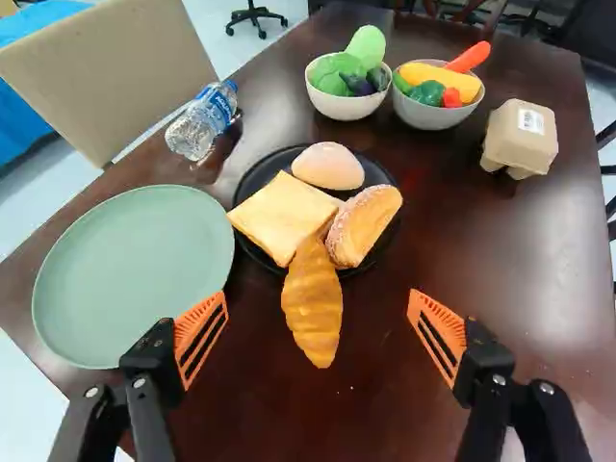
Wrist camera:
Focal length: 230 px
How far is the green plate at (x=131, y=269) beyond the croissant at (x=313, y=302) as seen from the camera in cm? Number only.
Answer: 7.4
How far is the spot at pixel (x=320, y=402) beyond the spot at pixel (x=177, y=381) as seen from the camera in cm? Number only.
Answer: 12.4
How far is the spot at pixel (x=274, y=71) beyond the spot at pixel (x=114, y=238) as seen from the camera in cm? Number only.
Answer: 23.1
Give me the depth of the spot at pixel (x=492, y=87). Report lengths in cm. Number only.
Answer: 52.3
From this vantage point, how far off is the spot at pixel (x=69, y=248) in cm? Number only.
Answer: 31.9
Compute the depth of the spot at pixel (x=555, y=60) in camera coordinates. Report lengths in cm. Number only.
Answer: 58.3
Calculate the distance from the croissant at (x=313, y=302) to the green plate at (x=131, y=269). Report lengths in cm. Number only.
Answer: 25.9
